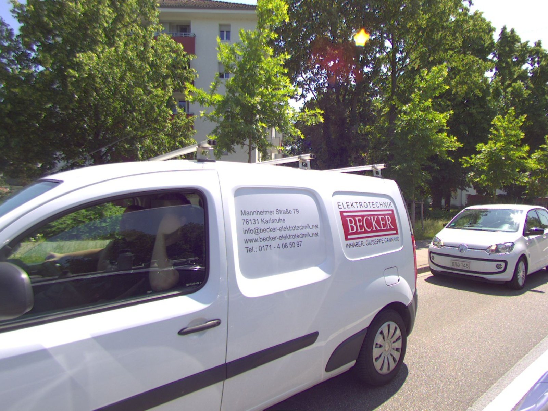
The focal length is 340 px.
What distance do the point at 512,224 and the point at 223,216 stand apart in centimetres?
733

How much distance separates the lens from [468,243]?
6.12 m

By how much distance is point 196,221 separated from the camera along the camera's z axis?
200 centimetres

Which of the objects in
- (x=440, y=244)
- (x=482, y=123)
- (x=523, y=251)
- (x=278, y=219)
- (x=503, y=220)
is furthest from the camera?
(x=482, y=123)

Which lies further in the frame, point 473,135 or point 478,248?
point 473,135

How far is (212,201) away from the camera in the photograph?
192cm

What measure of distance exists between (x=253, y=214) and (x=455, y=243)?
5.61 meters

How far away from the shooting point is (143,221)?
174cm

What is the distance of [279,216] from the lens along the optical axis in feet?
7.47

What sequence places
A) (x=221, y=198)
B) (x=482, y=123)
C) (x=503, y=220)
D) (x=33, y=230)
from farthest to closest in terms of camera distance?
(x=482, y=123) > (x=503, y=220) > (x=221, y=198) > (x=33, y=230)

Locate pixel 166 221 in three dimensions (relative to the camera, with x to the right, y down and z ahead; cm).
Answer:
(-58, 9, 187)

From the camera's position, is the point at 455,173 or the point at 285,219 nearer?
the point at 285,219

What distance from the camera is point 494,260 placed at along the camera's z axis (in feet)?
18.9

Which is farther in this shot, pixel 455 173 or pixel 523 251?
pixel 455 173

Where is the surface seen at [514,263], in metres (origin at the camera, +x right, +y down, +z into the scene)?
(4.11, 0.95, 5.67)

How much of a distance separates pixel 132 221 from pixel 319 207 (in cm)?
132

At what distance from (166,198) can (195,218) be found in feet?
0.69

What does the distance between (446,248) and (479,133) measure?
20.8m

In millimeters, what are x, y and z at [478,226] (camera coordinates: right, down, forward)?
(4007, 399, 6526)

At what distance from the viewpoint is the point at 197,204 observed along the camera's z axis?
2055 mm

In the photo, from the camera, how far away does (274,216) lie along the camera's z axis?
7.40 ft

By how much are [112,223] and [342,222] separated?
1.59 meters

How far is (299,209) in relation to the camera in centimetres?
238
